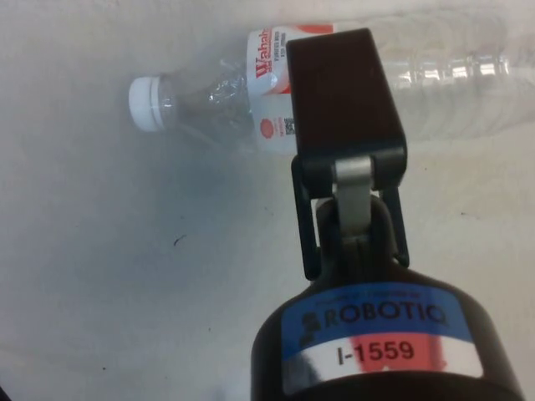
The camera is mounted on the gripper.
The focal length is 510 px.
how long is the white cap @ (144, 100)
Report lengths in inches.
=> 1.2 in
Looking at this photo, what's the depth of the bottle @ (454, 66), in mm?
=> 256 mm
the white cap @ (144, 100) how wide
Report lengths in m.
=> 0.017 m
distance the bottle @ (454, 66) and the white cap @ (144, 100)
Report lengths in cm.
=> 16.7 cm
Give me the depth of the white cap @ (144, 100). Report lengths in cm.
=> 29.0 cm
